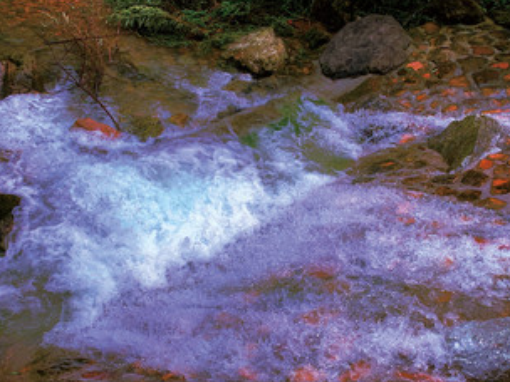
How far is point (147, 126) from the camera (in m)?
5.414
